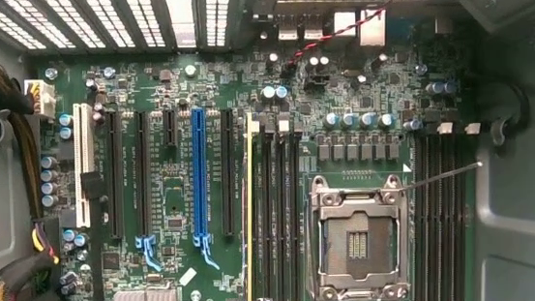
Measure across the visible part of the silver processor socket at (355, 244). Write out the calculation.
Actual size ≈ 7.8 cm
Opposite edges: (306, 245), (407, 243)
Apparent size = √((407 - 306)² + (245 - 243)²) = 101 px
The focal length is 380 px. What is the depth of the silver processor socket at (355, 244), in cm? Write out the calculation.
Depth = focal length · actual size / apparent size = 380 · 7.8 / 101 = 29.3 cm
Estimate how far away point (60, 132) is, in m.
0.271
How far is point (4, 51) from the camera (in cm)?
24.6
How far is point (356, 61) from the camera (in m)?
0.283
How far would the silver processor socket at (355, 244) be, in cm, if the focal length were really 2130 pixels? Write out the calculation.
Depth = focal length · actual size / apparent size = 2130 · 7.8 / 101 = 164.5 cm
